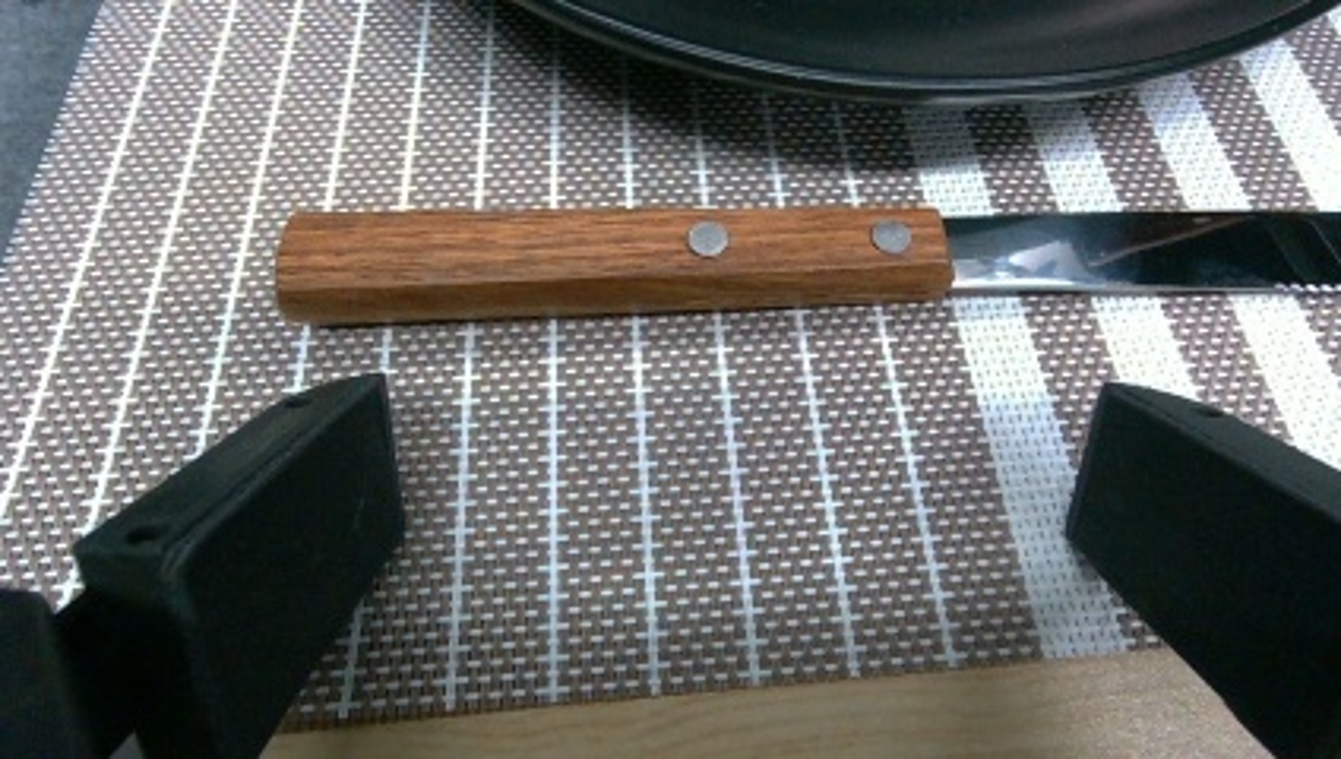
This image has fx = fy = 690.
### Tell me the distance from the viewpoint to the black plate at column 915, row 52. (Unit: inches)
It's roughly 4.1 inches from the lens.

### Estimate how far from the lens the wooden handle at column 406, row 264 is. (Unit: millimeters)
That's 97 millimeters.

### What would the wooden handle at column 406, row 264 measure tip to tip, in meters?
Looks like 0.096 meters.

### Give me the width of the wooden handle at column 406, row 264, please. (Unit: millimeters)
The wooden handle at column 406, row 264: about 15 millimeters.

